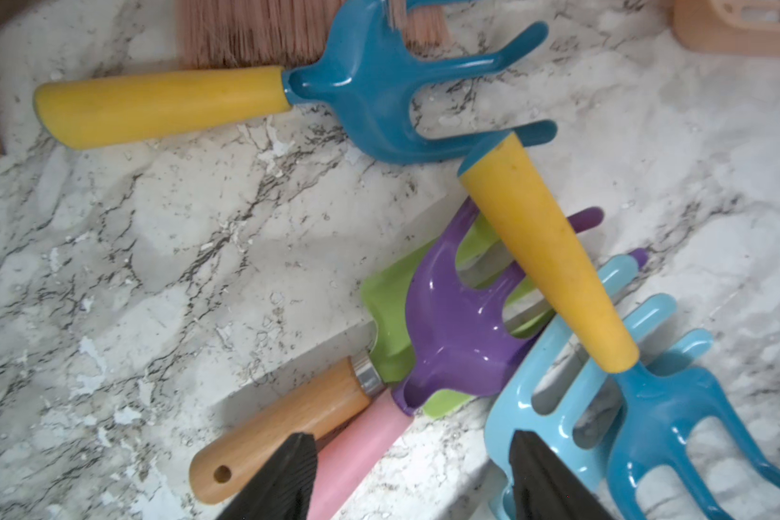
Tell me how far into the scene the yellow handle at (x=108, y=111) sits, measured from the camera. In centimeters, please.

13.2 cm.

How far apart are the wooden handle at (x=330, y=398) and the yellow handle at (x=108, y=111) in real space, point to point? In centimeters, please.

14.5 cm.

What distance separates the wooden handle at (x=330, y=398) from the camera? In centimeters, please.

13.4 cm.

